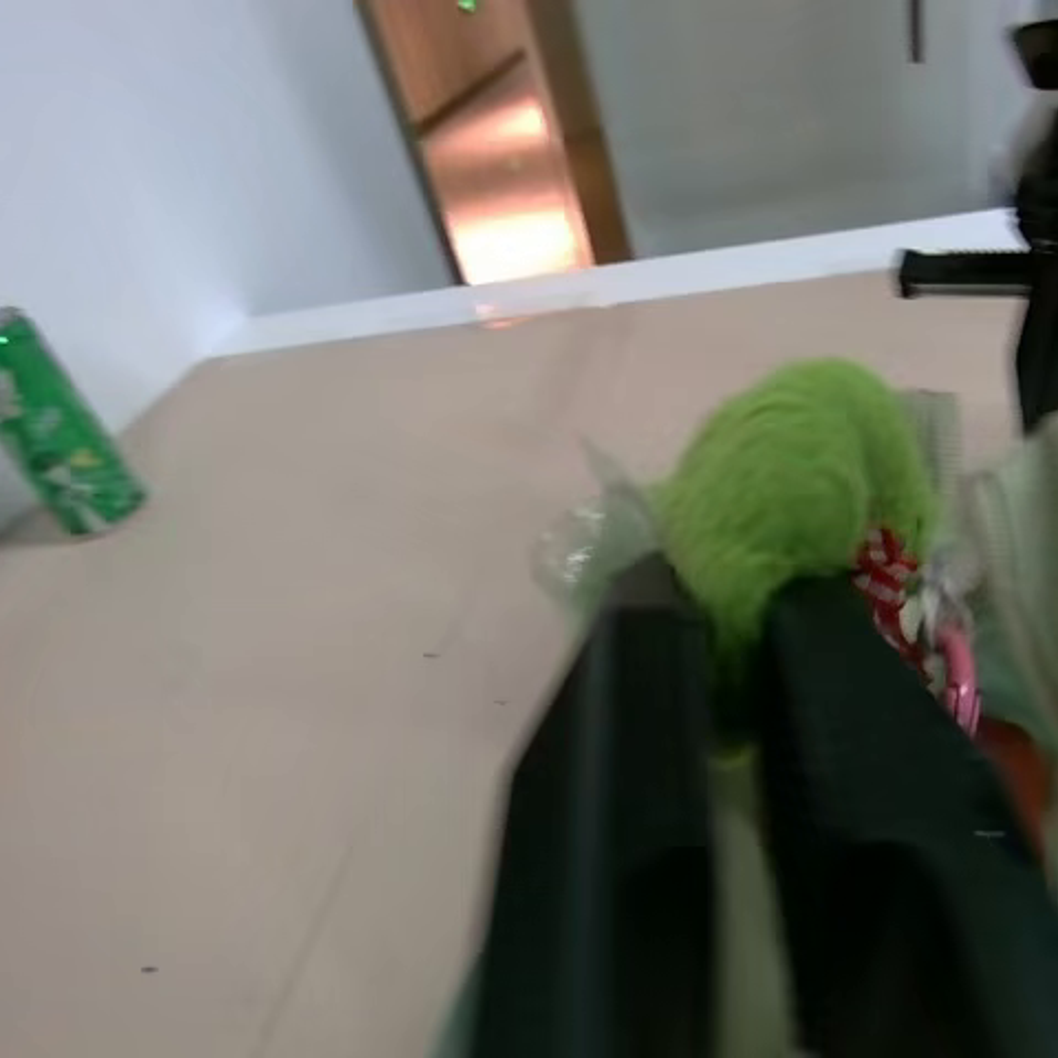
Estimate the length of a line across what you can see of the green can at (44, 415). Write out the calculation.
True span ≈ 5.1 cm
Endpoints: (2, 444), (78, 392)
Span in the image = sqrt((78 - 2)^2 + (444 - 392)^2) = 92 px
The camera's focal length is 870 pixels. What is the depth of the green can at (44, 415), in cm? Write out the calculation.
Depth = focal length * true span / span in the image = 870 * 5.1 / 92 = 48.2 cm
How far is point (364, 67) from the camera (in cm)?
103.2
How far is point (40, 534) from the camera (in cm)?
56.3
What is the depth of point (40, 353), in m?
0.51
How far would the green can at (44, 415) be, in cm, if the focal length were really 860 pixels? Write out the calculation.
Depth = focal length * true span / span in the image = 860 * 5.1 / 92 = 47.7 cm
